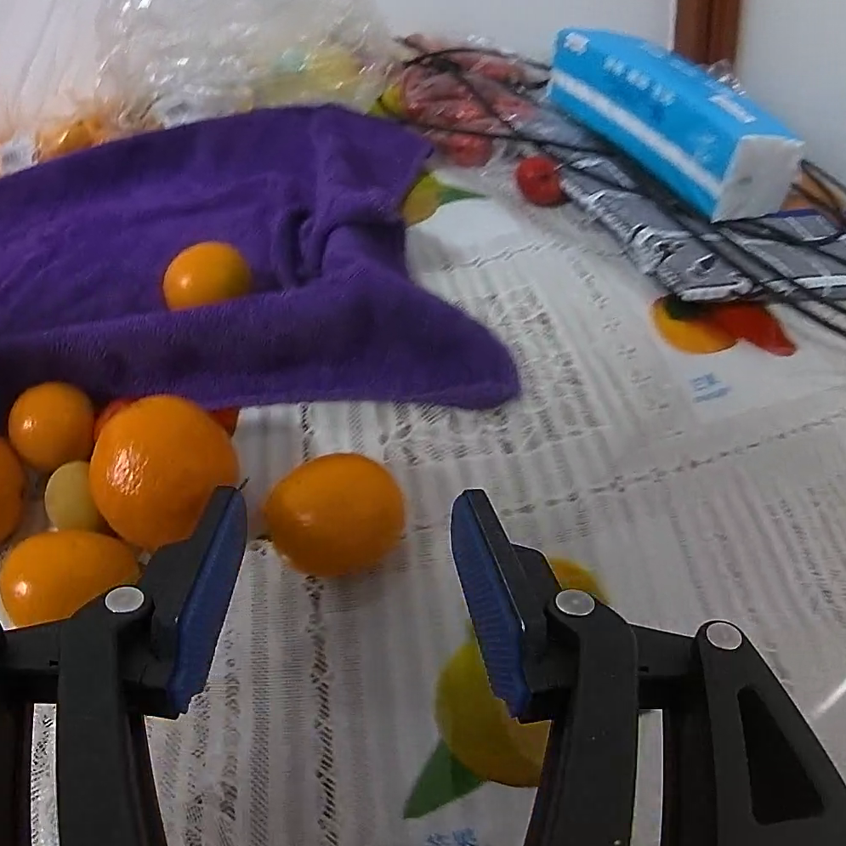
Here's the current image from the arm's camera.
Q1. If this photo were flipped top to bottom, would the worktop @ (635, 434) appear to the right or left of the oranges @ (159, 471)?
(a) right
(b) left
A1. a

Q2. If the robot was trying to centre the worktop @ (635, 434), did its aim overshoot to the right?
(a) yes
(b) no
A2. b

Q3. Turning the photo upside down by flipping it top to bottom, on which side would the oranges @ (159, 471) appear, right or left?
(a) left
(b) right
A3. a

